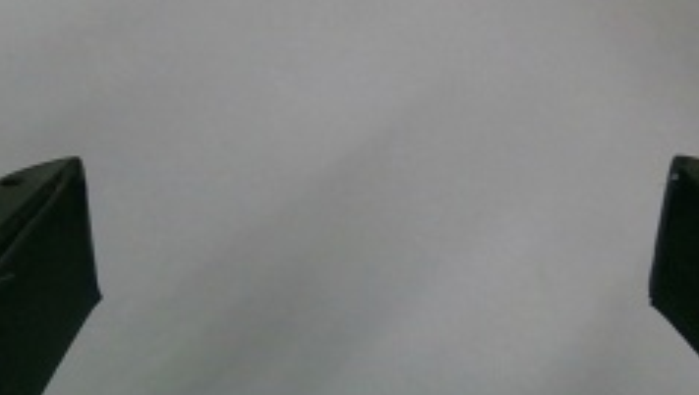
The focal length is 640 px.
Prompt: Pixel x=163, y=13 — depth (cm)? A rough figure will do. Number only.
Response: 19

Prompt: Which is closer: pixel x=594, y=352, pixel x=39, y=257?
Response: pixel x=39, y=257

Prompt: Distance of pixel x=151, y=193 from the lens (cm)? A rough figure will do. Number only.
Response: 17

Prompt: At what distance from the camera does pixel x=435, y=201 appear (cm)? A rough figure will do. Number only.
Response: 18

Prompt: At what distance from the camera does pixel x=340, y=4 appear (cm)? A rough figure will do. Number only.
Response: 20

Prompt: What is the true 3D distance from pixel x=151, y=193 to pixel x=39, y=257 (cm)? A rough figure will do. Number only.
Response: 9

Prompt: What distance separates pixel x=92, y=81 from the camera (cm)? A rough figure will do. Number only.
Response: 18

